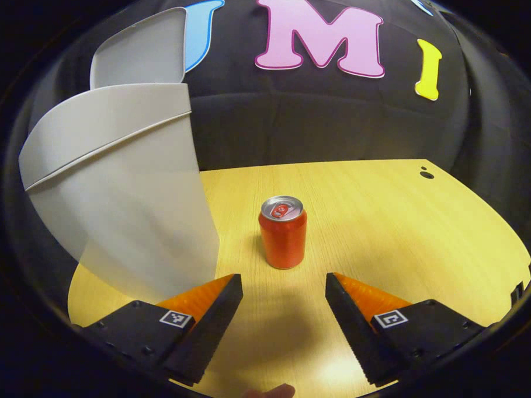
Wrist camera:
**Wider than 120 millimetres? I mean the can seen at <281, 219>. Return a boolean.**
false

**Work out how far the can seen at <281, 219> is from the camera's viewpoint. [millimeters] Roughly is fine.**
227 millimetres

